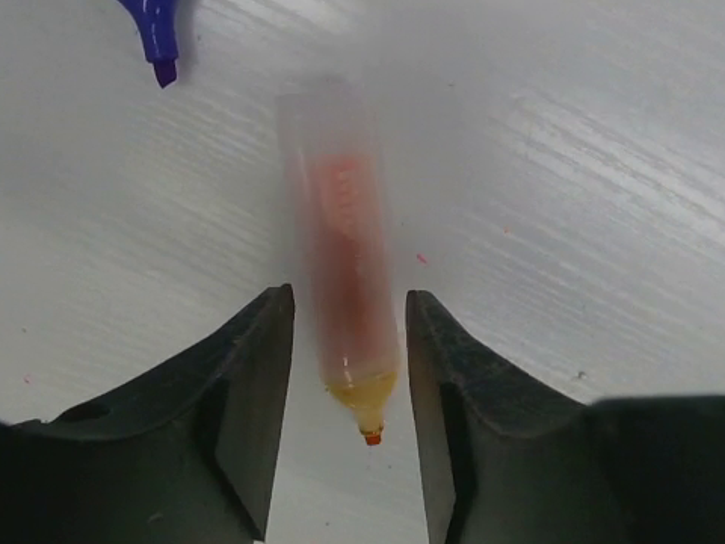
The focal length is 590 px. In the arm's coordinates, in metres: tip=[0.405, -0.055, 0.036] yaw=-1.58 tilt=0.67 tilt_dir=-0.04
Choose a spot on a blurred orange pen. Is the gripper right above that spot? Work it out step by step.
Blurred orange pen: at (336, 242)
Spot straight below the gripper: (349, 279)
Gap right in the picture ≈ -0.003 m
Gap up in the picture ≈ 0.011 m
Picture right, in the arm's axes = (cos(yaw), sin(yaw)) = (cos(-1.58), sin(-1.58)) = (-0.009, -1.000)
Picture up, in the arm's axes = (-sin(yaw), cos(yaw)) = (1.000, -0.009)
Move = gap right × picture right + gap up × picture up = -0.003 × (-0.009, -1.000) + 0.011 × (1.000, -0.009) = (0.011, 0.003) m
Target = tip + move = (0.405, -0.055) + (0.011, 0.003) = (0.416, -0.052) m
Length of the move = √(0.011² + 0.003²) = 0.011 m
Lined up (within 0.02 m)? 0.011 < 0.02, so yes
